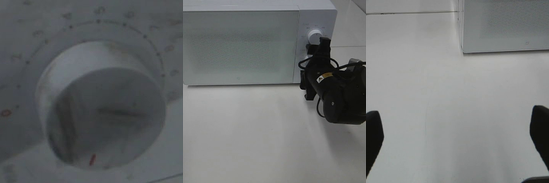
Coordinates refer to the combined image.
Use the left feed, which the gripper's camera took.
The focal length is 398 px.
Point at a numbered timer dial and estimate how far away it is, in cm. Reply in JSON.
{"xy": [101, 105], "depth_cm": 11.5}
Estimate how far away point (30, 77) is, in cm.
12.4
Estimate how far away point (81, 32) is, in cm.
12.1
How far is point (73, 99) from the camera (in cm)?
11.2
